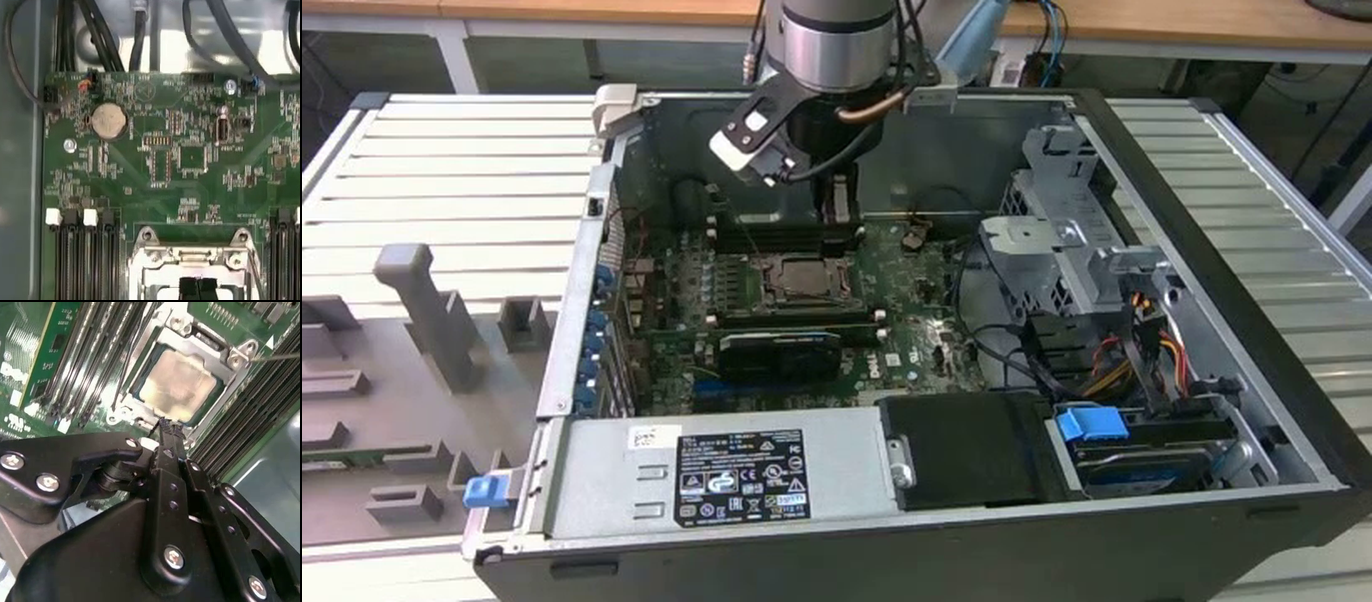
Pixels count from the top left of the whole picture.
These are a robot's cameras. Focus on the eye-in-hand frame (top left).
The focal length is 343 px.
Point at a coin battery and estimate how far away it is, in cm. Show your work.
Pixel: (109, 120)
Edge pixels: (96, 108), (121, 133)
Apparent span = √((121 - 96)² + (133 - 108)²) = 35 px
True span ≈ 2.1 cm
Distance from the camera = focal length × true span / apparent span = 343 × 2.1 / 35 = 20.6 cm
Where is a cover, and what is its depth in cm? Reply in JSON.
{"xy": [194, 253], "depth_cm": 19.4}
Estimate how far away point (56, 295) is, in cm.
19.6
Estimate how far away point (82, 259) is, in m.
0.197
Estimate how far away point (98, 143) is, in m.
0.202
